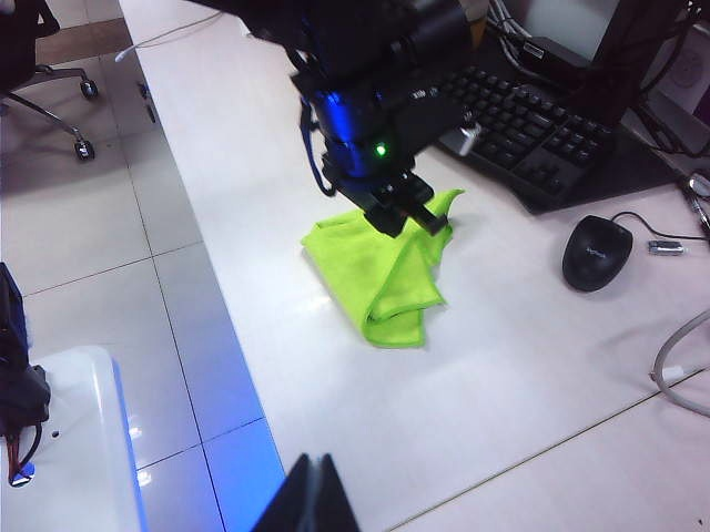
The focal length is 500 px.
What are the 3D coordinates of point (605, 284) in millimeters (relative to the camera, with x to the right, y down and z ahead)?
(258, 21, 537)

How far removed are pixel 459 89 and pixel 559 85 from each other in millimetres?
164

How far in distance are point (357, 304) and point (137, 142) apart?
66.64 inches

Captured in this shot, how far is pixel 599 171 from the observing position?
25.36 inches

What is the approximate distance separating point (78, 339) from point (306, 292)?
1089 millimetres

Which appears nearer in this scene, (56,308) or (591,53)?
(591,53)

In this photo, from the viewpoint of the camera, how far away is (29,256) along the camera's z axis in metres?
1.549

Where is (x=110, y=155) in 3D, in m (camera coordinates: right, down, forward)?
(-0.912, -0.395, 1.842)

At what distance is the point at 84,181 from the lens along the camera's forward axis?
1.757 meters

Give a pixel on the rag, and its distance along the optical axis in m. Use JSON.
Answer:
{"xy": [383, 277], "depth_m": 0.515}

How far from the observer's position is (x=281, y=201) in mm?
624

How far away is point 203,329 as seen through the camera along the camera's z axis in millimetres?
1381

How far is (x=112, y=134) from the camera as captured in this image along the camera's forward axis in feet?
6.284

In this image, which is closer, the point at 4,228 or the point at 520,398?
the point at 520,398

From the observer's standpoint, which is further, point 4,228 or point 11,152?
point 11,152

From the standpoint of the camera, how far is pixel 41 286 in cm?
147.6

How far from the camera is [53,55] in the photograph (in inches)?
87.66

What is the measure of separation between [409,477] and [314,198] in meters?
0.345
